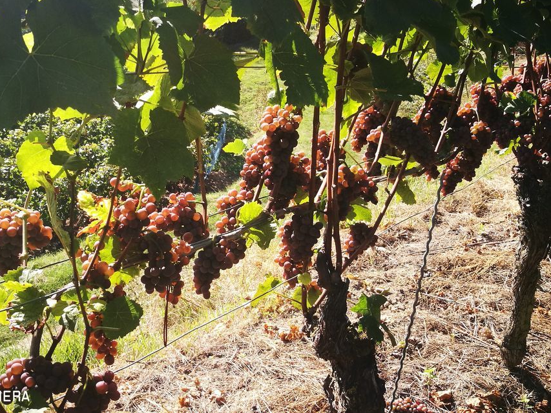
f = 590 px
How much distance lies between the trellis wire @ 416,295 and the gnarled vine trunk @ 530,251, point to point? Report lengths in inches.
Roughly 29.0 inches.
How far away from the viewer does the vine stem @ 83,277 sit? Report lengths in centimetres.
Looks like 73.9 centimetres.
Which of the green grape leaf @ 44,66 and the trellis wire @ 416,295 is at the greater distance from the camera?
The trellis wire is more distant.
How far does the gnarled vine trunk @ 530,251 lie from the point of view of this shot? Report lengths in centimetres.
Approximately 160.5 centimetres.
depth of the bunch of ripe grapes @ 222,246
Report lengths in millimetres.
Looks like 888 millimetres.
